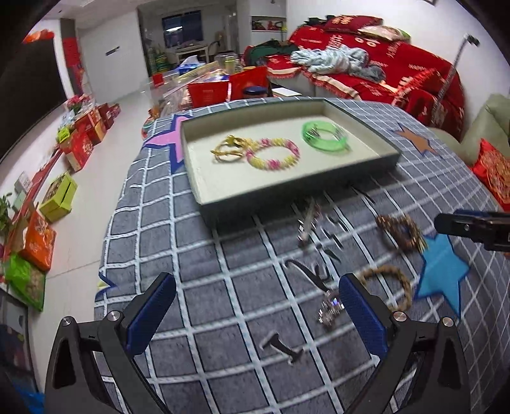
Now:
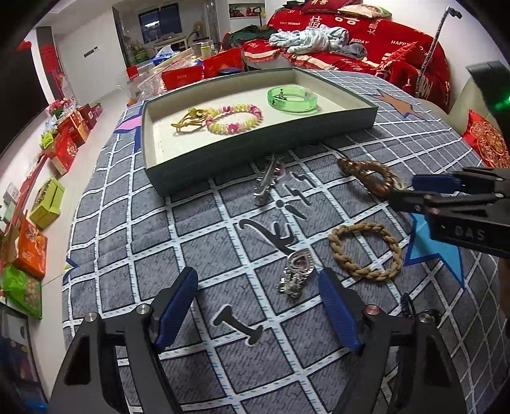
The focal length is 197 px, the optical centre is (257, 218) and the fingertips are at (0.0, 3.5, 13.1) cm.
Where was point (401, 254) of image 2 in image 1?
[411, 292]
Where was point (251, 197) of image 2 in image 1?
[294, 238]
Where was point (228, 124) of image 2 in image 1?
[269, 160]
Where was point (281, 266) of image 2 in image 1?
[320, 300]
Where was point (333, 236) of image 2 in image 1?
[360, 277]
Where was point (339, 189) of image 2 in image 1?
[367, 234]
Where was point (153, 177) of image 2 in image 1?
[204, 211]
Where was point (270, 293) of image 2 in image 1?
[310, 323]
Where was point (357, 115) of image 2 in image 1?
[384, 161]
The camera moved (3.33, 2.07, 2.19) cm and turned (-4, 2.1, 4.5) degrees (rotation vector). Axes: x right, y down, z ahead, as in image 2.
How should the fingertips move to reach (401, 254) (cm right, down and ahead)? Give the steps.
Same point in image 1: (411, 292)
Lens distortion: too large to triangulate
Depth by eye ≈ 11.8 cm
Right of the camera ≈ 10.9 cm
Down from the camera ≈ 2.8 cm
Offset = (right, down, depth) - fingertips = (10.9, 2.8, 11.8) - (0.0, 3.5, 13.1) = (10.9, -0.7, -1.3) cm
If I closed now, would that point be between the fingertips? no
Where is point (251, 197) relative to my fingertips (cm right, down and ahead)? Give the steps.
Same point in image 1: (294, 238)
Lens distortion: small
With the camera's turn undone = (294, 238) rotated by (4, -2.1, -4.5) degrees = (287, 221)
Shift in x = 287 - 251 = 36 px
Pixels from centre = 287 - 257 = 30 px
Depth = (focal length × move right - pixels from centre × move ahead) / shift = (197 × 3.33 - 30 × 2.19) / 36 = (656.01 - 65.7) / 36 = 590.31 / 36 = 16.4 cm
Right of the camera = (x - centre x) × depth / focal length = (251 - 257) × 16.4 / 197 = -0.5 cm
Down from the camera = (y - centre y) × depth / focal length = (197 - 218) × 16.4 / 197 = -1.7 cm
Offset = (right, down, depth) - fingertips = (-0.5, -1.7, 16.4) - (0.0, 3.5, 13.1) = (-0.5, -5.2, 3.3) cm
If I closed now, would that point be between the fingertips? no
